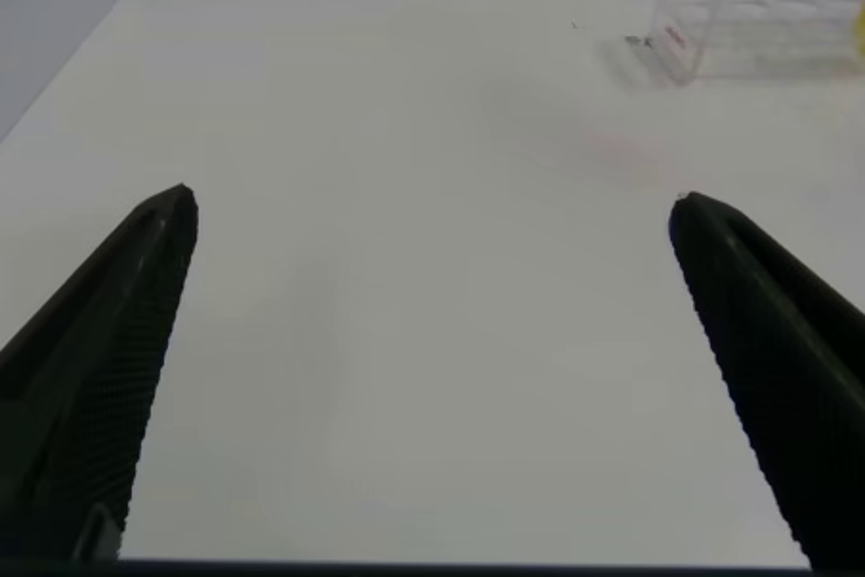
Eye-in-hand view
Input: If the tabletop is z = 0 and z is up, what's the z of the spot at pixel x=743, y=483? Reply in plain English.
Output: It's 0 millimetres up.
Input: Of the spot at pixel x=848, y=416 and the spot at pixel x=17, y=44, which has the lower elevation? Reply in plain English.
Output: The spot at pixel x=17, y=44 is lower.
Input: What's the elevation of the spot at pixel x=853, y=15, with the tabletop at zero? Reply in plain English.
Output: Its height is 29 millimetres.
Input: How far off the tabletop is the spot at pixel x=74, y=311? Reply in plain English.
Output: It's 168 millimetres up.
